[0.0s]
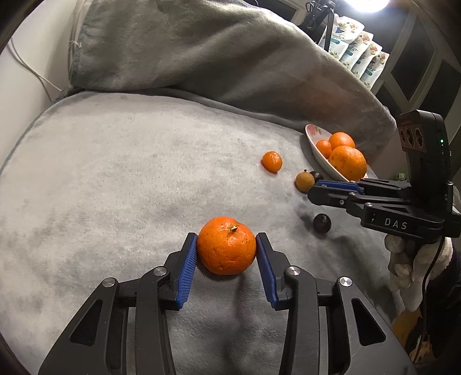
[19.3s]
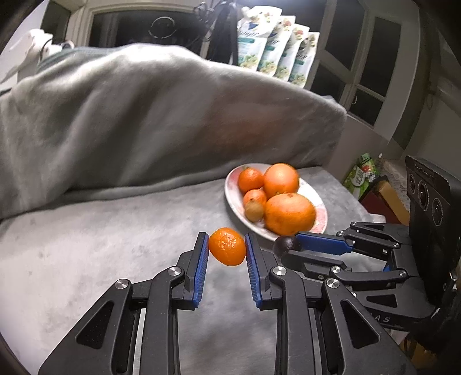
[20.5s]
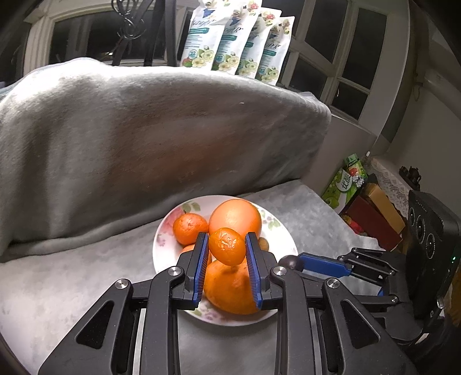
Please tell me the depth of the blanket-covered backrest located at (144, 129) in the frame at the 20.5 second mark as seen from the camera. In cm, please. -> 14.8 cm
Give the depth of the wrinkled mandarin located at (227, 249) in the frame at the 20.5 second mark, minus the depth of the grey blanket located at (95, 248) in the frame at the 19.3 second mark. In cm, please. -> -5.1 cm
